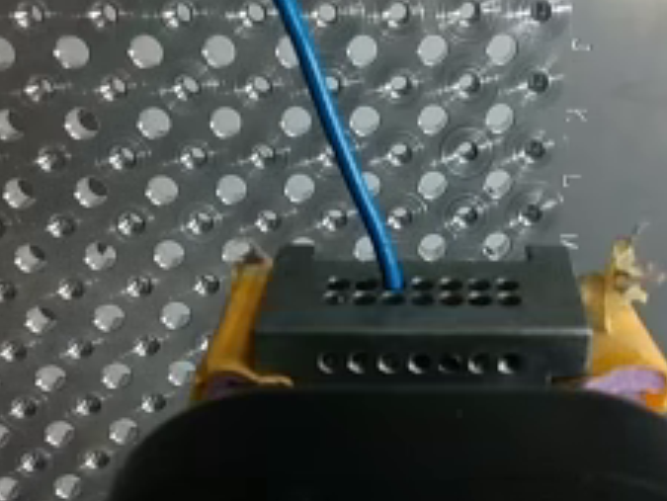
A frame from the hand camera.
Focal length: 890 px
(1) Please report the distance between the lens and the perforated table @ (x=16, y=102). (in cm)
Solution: 27.6 cm
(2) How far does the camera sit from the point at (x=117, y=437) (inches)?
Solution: 13.0 in
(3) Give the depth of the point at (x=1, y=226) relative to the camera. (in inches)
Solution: 11.3 in
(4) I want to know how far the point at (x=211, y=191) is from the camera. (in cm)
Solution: 30.0 cm
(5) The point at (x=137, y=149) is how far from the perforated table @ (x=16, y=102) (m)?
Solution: 0.037 m
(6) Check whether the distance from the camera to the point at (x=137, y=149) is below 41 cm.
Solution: yes
